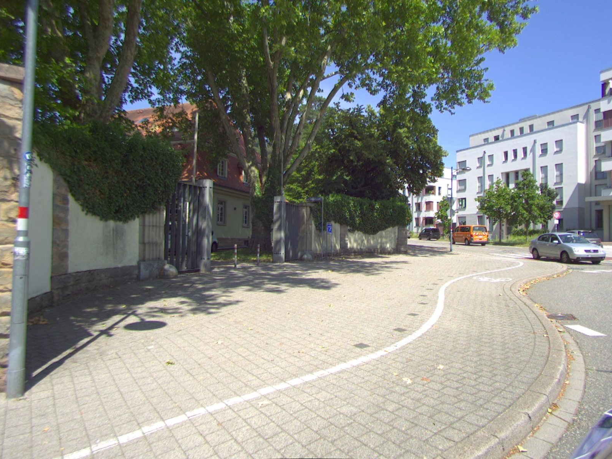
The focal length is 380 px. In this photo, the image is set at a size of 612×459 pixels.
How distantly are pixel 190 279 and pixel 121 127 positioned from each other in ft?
13.6

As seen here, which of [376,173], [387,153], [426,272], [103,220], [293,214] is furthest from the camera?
[387,153]

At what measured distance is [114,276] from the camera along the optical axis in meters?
9.08

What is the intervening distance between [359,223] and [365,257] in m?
3.26

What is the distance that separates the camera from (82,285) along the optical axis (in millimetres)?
7941

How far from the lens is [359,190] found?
92.5ft

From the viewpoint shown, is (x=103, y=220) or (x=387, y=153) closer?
(x=103, y=220)

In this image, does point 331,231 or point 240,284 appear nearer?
point 240,284

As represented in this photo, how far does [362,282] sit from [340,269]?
12.1ft

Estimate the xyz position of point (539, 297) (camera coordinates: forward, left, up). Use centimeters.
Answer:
(846, -523, -146)

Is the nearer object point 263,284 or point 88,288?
point 88,288

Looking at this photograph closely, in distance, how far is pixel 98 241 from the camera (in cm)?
861

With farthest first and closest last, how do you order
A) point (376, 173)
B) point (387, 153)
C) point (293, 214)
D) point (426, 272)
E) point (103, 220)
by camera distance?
point (387, 153) > point (376, 173) > point (293, 214) > point (426, 272) > point (103, 220)

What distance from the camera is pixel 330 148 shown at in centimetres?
2766

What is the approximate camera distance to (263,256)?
63.4 ft

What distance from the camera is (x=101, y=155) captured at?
8.37 meters

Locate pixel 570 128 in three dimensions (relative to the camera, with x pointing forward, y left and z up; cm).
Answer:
(4550, -3207, 1180)

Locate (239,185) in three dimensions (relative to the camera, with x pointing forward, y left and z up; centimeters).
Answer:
(3300, 574, 368)

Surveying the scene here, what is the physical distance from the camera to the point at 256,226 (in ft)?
70.2

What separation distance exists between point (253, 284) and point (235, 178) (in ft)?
80.3

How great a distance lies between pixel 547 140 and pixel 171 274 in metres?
52.4

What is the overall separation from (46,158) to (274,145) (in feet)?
49.9

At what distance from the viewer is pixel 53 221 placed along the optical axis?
6922 mm
